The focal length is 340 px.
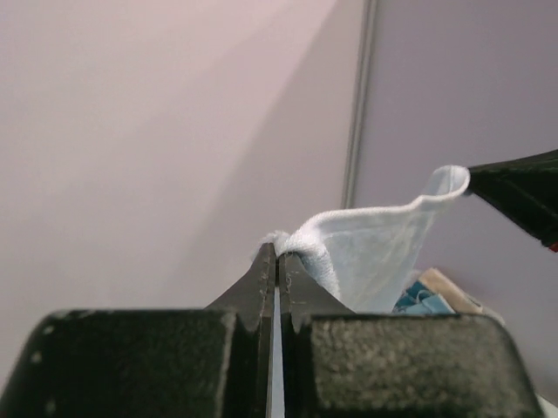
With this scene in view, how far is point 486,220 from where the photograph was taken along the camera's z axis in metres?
0.804

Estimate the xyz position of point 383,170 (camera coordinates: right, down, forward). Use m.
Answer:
(0.297, -0.122, 0.999)

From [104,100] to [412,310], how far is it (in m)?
0.859

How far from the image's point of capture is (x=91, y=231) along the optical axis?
0.638 meters

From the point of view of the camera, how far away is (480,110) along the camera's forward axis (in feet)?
2.456

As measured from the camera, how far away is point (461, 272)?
2.917 ft

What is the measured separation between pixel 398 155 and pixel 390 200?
0.457 feet

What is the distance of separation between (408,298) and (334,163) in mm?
443

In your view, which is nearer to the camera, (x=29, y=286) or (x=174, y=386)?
(x=174, y=386)

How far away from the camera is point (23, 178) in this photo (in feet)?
1.766

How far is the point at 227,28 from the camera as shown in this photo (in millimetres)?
659

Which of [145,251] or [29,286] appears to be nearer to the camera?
[29,286]

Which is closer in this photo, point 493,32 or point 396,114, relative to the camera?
point 493,32

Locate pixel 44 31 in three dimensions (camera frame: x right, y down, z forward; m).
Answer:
(-0.349, -0.265, 0.496)

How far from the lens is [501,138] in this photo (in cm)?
73.2

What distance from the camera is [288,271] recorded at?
0.109 metres

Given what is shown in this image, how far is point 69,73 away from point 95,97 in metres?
0.048

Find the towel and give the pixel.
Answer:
(375,252)
